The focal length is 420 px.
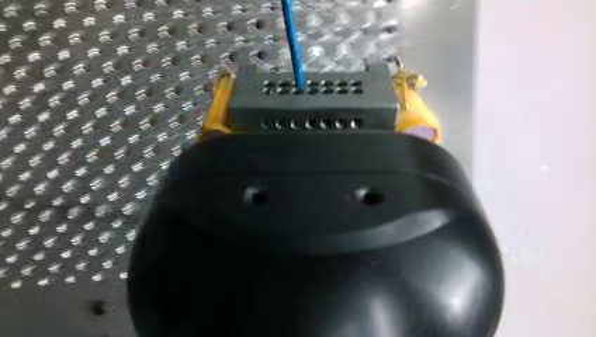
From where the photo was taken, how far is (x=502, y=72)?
0.31 metres

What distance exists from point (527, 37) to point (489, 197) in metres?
0.12

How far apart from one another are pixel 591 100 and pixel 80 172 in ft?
1.26

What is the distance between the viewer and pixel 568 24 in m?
0.31

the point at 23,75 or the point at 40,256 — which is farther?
the point at 40,256

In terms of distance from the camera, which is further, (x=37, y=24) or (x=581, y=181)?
(x=581, y=181)

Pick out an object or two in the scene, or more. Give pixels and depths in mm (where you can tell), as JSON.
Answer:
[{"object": "dark grey connector", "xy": [309, 107], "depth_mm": 117}, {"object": "blue cable", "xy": [291, 42]}]

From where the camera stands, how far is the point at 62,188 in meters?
0.30

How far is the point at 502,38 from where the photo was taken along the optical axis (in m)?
0.31

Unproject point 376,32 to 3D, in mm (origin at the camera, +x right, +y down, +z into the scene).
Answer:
(55, -98, 295)

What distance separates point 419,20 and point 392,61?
1.28 inches

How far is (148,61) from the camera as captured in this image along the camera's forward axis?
294 millimetres

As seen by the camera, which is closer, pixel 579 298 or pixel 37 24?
pixel 37 24

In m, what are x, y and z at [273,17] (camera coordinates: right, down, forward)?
(-0.016, -0.107, 0.290)

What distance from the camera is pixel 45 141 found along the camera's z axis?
29.9 centimetres

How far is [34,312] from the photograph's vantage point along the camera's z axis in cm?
32.1

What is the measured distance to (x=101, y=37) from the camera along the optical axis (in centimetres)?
28.9

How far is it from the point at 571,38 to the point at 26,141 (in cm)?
40.0
